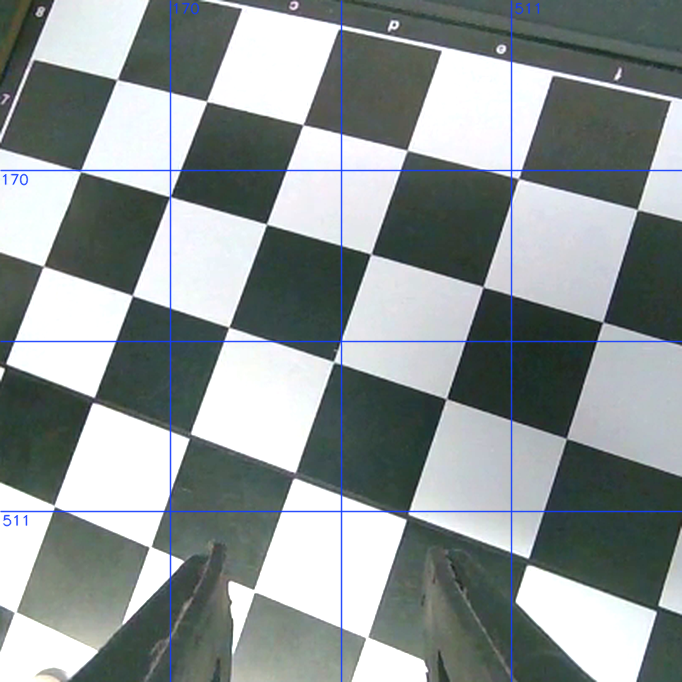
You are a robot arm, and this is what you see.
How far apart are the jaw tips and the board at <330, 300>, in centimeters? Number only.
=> 10.0
